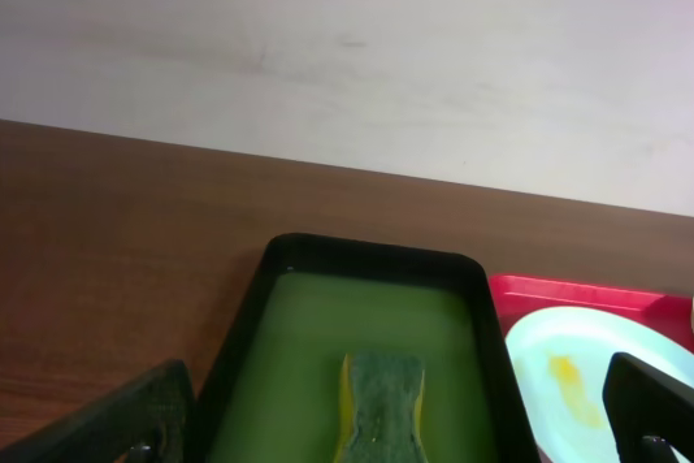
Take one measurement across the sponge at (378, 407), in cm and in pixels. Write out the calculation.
True size ≈ 4.8 cm
Opposite edges: (341, 407), (420, 407)
Apparent size = 420 - 341 = 79 px
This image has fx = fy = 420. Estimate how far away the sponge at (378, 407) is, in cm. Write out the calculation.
Distance = focal length * true size / apparent size = 420 * 4.8 / 79 = 25.5 cm
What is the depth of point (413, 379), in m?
0.27
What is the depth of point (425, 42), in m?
0.54
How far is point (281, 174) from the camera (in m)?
0.56
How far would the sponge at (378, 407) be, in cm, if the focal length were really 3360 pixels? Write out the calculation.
Distance = focal length * true size / apparent size = 3360 * 4.8 / 79 = 204.2 cm
